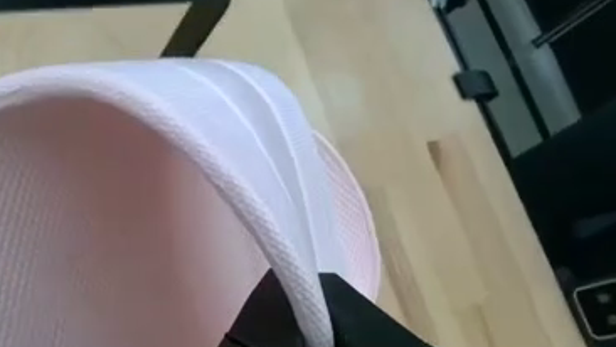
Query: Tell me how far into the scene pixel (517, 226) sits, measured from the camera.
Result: It's roughly 48.0 centimeters from the lens.
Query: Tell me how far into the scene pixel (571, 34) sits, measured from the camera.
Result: It's roughly 242.7 centimeters from the lens.
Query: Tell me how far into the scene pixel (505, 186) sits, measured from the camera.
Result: It's roughly 49.3 centimeters from the lens.
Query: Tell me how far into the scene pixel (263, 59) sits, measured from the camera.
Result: It's roughly 38.5 centimeters from the lens.
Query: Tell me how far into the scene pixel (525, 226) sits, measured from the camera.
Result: It's roughly 48.7 centimeters from the lens.
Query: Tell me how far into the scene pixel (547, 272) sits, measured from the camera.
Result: It's roughly 47.7 centimeters from the lens.
